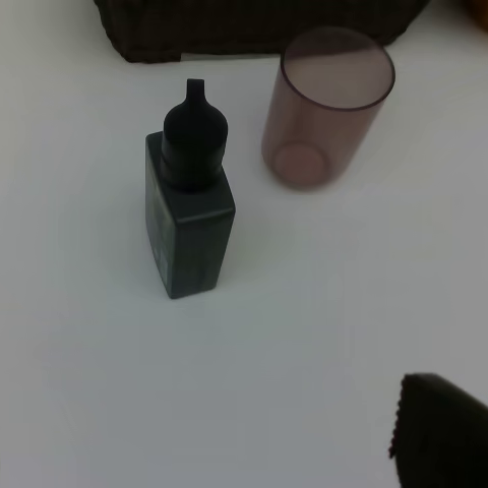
Seen from the gripper's frame, the fingertips reach the mauve cup by moving 9.7 cm to the right, 2.1 cm up and 29.3 cm forward.
